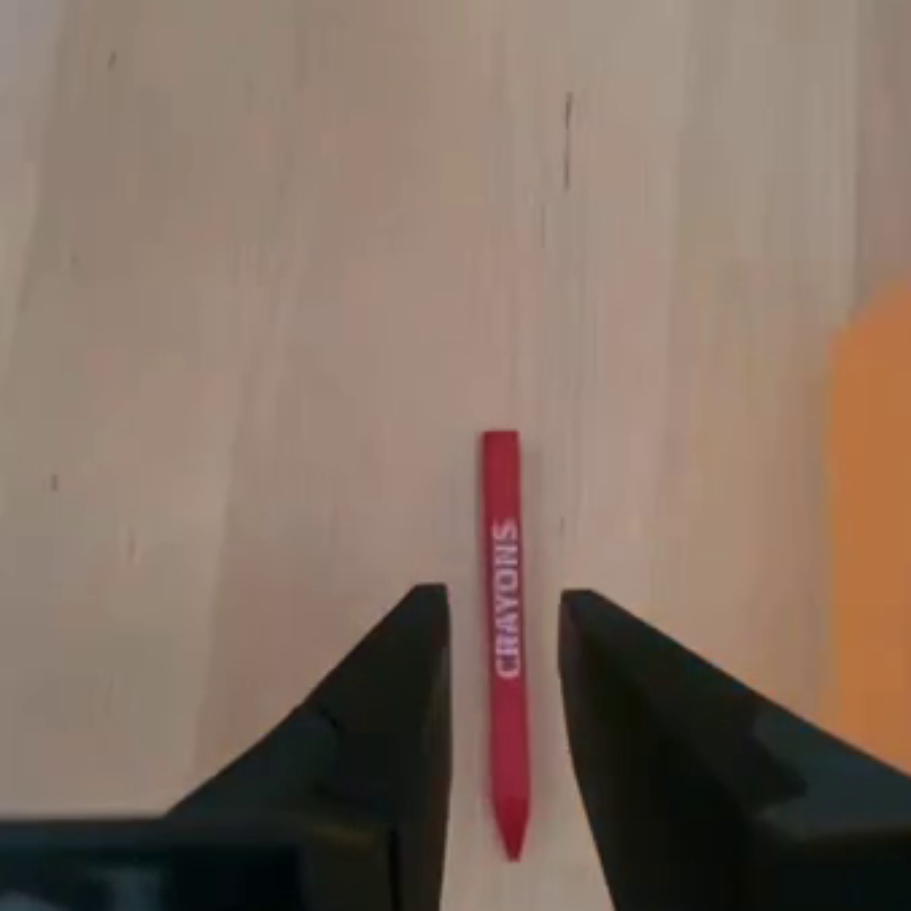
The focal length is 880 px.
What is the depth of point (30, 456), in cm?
17.6
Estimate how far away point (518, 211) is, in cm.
19.9
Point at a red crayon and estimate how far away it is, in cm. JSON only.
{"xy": [502, 540], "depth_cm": 18.7}
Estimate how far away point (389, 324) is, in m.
0.192
